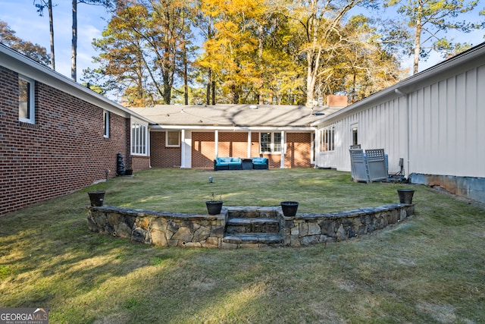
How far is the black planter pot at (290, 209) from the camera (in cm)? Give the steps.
Opposite edges: (280, 204), (298, 204)
Real span: about 28.0 cm
Span in the image = 298 - 280 = 18 px
Focal length: about 280 px
Depth = focal length * real span / span in the image = 280 * 28.0 / 18 = 435.6 cm
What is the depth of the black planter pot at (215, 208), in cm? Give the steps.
Opposite edges: (205, 204), (222, 204)
Real span: about 26.4 cm
Span in the image = 222 - 205 = 17 px
Depth = focal length * real span / span in the image = 280 * 26.4 / 17 = 434.8 cm
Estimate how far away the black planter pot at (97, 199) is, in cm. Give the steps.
Opposite edges: (87, 192), (105, 192)
Real span: about 30.8 cm
Span in the image = 105 - 87 = 18 px
Depth = focal length * real span / span in the image = 280 * 30.8 / 18 = 479.1 cm
